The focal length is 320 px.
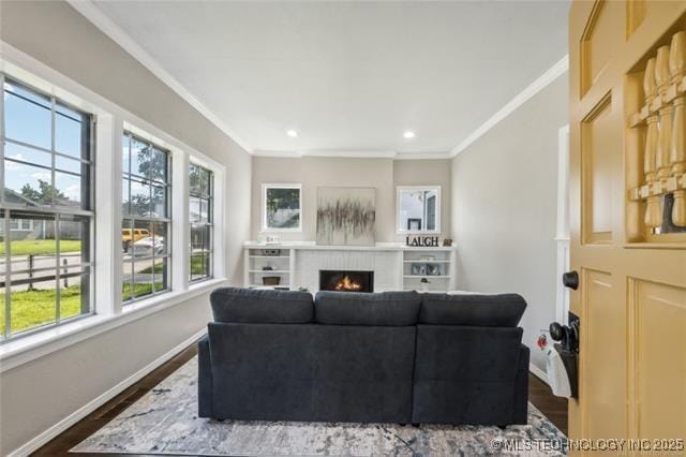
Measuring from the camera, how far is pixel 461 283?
5.52 metres

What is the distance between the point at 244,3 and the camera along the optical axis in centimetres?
220

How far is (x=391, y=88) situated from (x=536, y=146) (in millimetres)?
1593

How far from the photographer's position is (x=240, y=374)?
214 cm

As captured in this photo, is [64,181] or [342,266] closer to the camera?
[64,181]

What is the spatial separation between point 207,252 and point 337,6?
11.9ft

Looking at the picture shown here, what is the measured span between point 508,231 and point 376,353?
99.9 inches

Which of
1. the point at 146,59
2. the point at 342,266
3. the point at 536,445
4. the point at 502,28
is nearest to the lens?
the point at 536,445

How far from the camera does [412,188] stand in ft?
20.2

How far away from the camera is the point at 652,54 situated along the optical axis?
0.62m

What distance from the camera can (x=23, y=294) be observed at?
201 cm

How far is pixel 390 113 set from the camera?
13.3 ft

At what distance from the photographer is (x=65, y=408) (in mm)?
2133

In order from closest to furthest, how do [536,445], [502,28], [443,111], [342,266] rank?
[536,445]
[502,28]
[443,111]
[342,266]

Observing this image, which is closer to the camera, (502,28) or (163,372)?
(502,28)

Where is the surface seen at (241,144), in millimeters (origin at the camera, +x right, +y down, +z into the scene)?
(-1744, -1449, 5430)

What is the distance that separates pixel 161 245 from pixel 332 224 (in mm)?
3033

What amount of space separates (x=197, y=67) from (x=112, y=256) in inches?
74.6

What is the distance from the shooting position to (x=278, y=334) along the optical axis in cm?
213

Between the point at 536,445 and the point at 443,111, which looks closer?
the point at 536,445

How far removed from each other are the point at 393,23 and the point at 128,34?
2131 mm

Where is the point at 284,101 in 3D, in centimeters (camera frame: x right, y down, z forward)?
(-69, -151, 374)

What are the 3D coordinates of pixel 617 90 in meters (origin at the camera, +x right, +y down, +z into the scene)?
(0.64, -0.32, 0.73)
